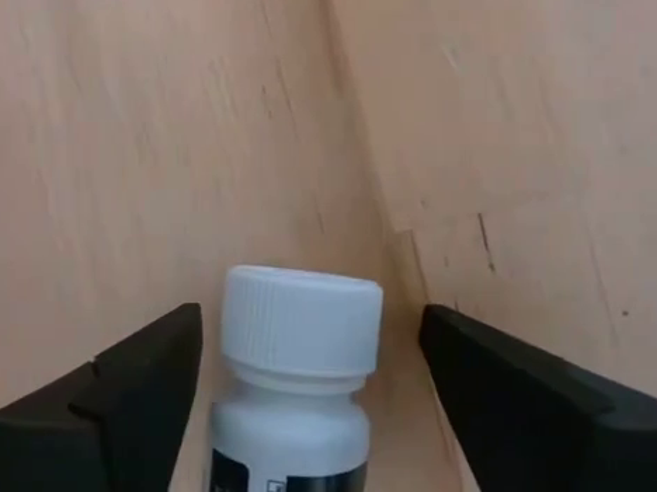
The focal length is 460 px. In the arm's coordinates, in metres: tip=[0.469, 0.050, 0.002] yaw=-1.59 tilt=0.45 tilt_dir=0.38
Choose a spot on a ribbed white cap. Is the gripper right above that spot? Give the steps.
Ribbed white cap: pixel (301, 320)
Going straight down, the gripper lands at: (318, 321)
Error right in the picture ≈ -0.001 m
Error up in the picture ≈ 0.003 m
Picture right, in the arm's axes = (cos(yaw), sin(yaw)) = (cos(-1.59), sin(-1.59)) = (-0.019, -1.000)
Picture up, in the arm's axes = (-sin(yaw), cos(yaw)) = (1.000, -0.019)
Move = error right × picture right + error up × picture up = -0.001 × (-0.019, -1.000) + 0.003 × (1.000, -0.019) = (0.003, 0.001) m
New position = tip + move = (0.469, 0.050) + (0.003, 0.001) = (0.472, 0.051) m
Length of the move = √(0.003² + 0.001²) = 0.003 m
Lined up (within 0.02 m)? 0.003 < 0.02, so yes
